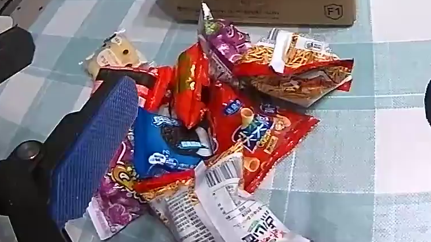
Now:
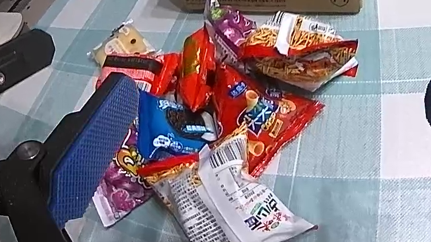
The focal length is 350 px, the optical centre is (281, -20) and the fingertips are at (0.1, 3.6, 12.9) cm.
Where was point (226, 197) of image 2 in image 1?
[223, 215]
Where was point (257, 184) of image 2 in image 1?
[254, 202]
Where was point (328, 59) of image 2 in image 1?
[324, 77]
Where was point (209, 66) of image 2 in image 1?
[204, 83]
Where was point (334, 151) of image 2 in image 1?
[329, 166]
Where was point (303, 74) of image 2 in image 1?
[298, 92]
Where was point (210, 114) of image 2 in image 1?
[205, 129]
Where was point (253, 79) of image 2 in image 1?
[247, 95]
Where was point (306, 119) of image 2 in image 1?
[300, 135]
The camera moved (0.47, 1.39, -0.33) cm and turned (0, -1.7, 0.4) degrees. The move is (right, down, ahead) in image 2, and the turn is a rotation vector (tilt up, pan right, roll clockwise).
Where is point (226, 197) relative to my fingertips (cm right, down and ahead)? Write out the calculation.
Same point in image 1: (223, 215)
Lens distortion: too large to triangulate
Depth ≈ 19.9 cm
Right of the camera ≈ -3.7 cm
Down from the camera ≈ 14.5 cm
Offset = (right, down, depth) - fingertips = (-3.7, 14.5, 19.9) - (0.1, 3.6, 12.9) = (-3.8, 10.9, 7.0) cm
Would the fingertips close on that exact spot? no
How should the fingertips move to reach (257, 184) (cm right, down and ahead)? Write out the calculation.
Same point in image 1: (254, 202)
Lens distortion: too large to triangulate
Depth ≈ 21.6 cm
Right of the camera ≈ -1.6 cm
Down from the camera ≈ 14.5 cm
Offset = (right, down, depth) - fingertips = (-1.6, 14.5, 21.6) - (0.1, 3.6, 12.9) = (-1.7, 10.9, 8.7) cm
Would the fingertips close on that exact spot? no
